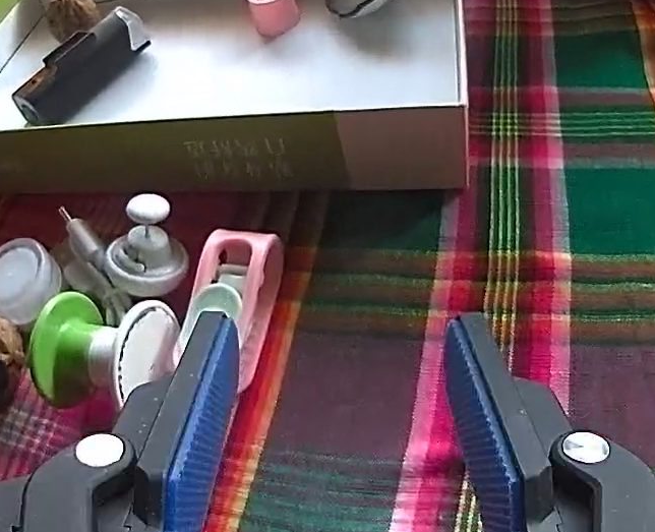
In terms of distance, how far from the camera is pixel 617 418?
144mm

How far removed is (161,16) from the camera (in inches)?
11.44

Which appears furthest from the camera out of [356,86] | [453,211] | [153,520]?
[356,86]

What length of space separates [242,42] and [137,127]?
0.315 ft

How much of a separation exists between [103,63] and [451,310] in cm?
18.4

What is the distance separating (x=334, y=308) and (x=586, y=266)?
2.91 inches

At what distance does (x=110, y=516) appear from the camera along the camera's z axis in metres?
0.076

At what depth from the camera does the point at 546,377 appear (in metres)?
0.155

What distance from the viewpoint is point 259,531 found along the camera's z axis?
146mm

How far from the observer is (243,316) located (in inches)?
6.37

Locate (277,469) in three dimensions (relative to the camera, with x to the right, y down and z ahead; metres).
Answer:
(-0.013, 0.053, 0.155)

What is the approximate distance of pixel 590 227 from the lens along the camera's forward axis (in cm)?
17.7

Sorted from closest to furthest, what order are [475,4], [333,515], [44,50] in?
[333,515] < [475,4] < [44,50]

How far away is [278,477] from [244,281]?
0.053 meters

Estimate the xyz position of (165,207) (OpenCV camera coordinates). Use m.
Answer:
(-0.047, -0.016, 0.176)

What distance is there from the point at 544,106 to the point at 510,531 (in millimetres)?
172

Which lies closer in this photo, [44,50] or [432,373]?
[432,373]

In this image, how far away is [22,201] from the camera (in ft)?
0.754

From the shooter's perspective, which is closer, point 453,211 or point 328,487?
point 328,487

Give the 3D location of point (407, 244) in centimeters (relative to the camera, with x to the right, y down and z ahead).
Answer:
(2.4, -0.6, 18.7)

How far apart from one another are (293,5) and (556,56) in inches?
4.53

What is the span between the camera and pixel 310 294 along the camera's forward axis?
184 millimetres

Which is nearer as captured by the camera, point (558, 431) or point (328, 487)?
point (558, 431)
